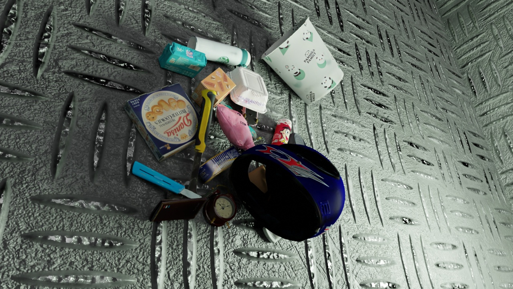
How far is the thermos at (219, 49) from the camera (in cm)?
125.5
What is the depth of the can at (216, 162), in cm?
106.6
